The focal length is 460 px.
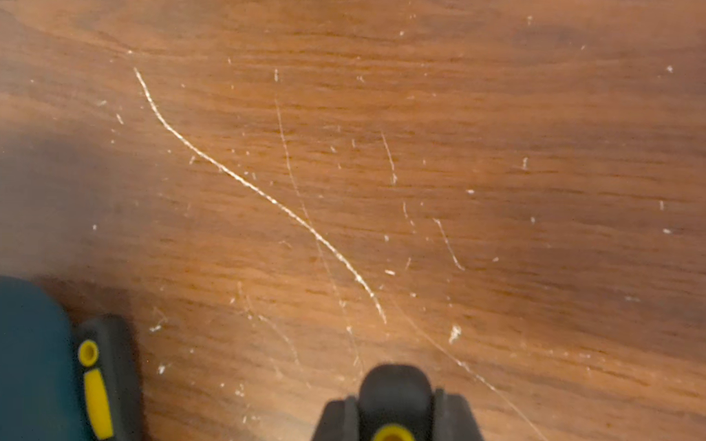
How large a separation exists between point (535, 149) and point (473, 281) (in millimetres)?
47

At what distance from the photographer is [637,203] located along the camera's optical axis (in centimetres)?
14.7

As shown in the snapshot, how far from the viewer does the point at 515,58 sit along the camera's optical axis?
159mm

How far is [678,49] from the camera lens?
0.476ft

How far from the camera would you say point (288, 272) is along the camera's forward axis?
17.6 centimetres

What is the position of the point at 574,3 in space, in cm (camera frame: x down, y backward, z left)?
(-7.2, -15.4, -7.9)

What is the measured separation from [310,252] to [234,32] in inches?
3.61

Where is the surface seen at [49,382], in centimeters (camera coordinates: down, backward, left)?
(5.1, -17.2, 10.5)

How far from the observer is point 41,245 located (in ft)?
0.678

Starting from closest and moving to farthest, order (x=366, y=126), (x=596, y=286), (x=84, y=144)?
(x=596, y=286) → (x=366, y=126) → (x=84, y=144)

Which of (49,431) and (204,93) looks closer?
(49,431)

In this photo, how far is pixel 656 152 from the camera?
0.146m

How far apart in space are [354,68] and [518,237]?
83mm

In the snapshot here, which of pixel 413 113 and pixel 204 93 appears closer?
pixel 413 113

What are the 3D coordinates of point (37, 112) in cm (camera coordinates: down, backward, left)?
(-4.7, -21.3, 14.4)

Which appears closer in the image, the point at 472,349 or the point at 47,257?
the point at 472,349

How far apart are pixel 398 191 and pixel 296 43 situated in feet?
0.230

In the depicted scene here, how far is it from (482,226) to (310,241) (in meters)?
0.062

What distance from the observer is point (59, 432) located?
0.170 m

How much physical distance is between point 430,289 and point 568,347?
0.046m

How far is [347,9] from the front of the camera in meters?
0.176

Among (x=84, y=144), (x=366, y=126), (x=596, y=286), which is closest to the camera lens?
(x=596, y=286)

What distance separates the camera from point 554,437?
0.151m
